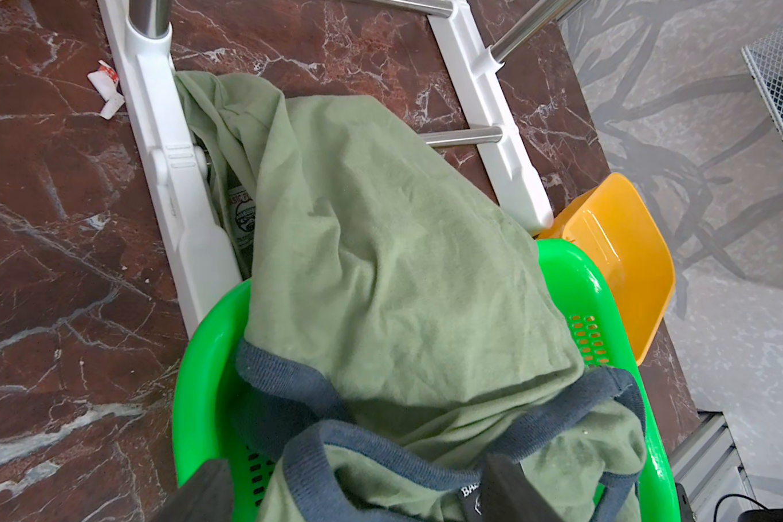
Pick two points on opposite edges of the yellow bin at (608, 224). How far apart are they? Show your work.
Actual size ≈ 17.9 cm
Edges: (576, 199), (664, 311)
Apparent size = √((664 − 576)² + (311 − 199)²) = 142 px
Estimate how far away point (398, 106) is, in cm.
42.8
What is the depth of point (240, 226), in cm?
25.1
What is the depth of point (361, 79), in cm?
40.9
